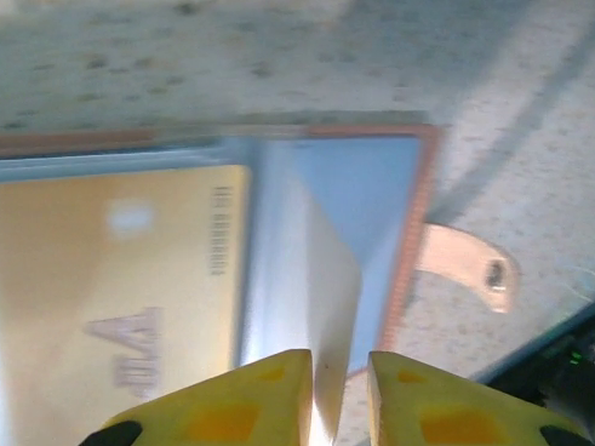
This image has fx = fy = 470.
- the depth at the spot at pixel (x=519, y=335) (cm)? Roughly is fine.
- The camera is 30cm from the spot at pixel (x=519, y=335).
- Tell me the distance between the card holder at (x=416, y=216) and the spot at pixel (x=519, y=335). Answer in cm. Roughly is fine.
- It comes to 17cm.
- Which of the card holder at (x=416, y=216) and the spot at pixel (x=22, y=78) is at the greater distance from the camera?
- The card holder at (x=416, y=216) is further.
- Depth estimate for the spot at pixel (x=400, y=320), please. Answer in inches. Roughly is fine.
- Looks like 8in.
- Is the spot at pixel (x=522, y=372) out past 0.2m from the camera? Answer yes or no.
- Yes.
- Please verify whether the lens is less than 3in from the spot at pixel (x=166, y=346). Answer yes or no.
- No.
